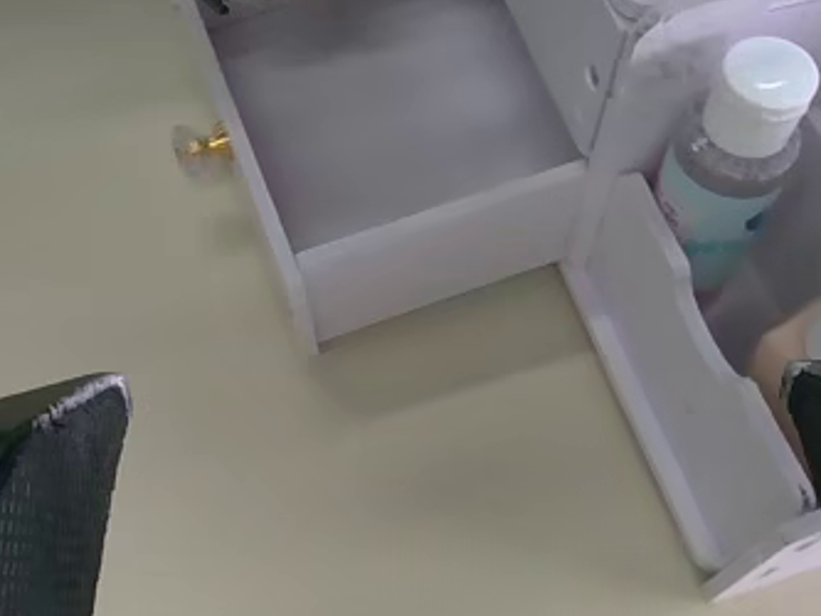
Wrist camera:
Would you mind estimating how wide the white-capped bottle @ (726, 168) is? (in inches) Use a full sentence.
The white-capped bottle @ (726, 168) is roughly 1.1 in across.

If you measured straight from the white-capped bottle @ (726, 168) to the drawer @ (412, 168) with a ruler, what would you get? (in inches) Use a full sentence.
Measured in 3D, the distance from the white-capped bottle @ (726, 168) to the drawer @ (412, 168) is 4.7 in.

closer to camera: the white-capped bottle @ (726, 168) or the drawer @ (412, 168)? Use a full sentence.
In the comparison between the white-capped bottle @ (726, 168) and the drawer @ (412, 168), the closer to the camera is the white-capped bottle.

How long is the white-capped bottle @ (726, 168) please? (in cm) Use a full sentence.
End to end, the white-capped bottle @ (726, 168) spans about 6.0 cm.

